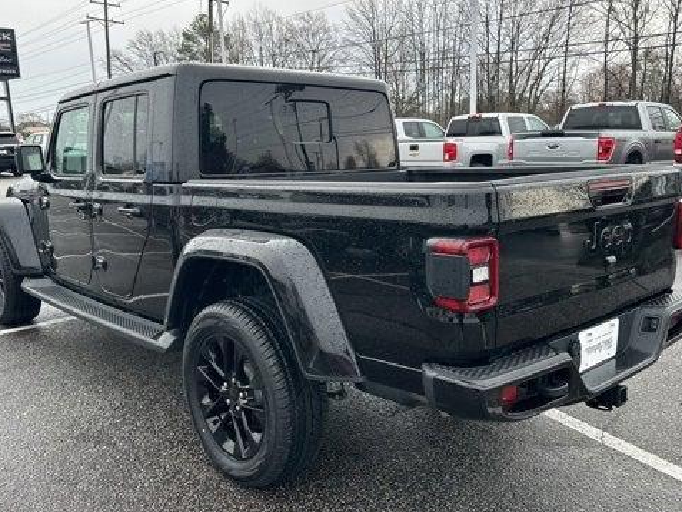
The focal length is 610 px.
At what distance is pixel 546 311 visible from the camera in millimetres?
2308

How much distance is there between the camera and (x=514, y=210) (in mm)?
2067

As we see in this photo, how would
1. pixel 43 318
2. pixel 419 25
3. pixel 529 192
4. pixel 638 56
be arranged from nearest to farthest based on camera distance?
1. pixel 529 192
2. pixel 43 318
3. pixel 638 56
4. pixel 419 25

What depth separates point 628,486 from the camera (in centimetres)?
265

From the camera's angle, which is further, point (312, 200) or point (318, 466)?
point (318, 466)

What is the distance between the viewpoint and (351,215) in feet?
7.43

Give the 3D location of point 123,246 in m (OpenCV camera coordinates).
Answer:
(-1.27, -0.05, 3.60)

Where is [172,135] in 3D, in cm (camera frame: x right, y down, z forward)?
(-85, -61, 313)

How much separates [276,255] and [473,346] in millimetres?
864

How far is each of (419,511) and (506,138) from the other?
39.5 feet

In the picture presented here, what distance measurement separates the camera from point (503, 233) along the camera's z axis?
2.07 metres

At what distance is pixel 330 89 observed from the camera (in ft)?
12.3

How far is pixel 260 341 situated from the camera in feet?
8.39

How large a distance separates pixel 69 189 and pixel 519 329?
323 centimetres

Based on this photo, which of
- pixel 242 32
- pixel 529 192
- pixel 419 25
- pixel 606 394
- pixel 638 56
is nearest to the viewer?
pixel 529 192

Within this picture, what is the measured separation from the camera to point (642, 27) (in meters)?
31.6

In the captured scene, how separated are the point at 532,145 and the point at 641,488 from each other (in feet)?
32.0

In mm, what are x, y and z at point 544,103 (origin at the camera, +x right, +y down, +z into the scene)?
(12226, -9156, 36945)

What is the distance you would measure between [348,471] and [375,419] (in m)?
0.58

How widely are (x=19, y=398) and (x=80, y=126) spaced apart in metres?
1.80

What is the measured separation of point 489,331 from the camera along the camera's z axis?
2079mm

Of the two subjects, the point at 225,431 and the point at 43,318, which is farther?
the point at 43,318

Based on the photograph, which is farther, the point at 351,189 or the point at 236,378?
the point at 236,378
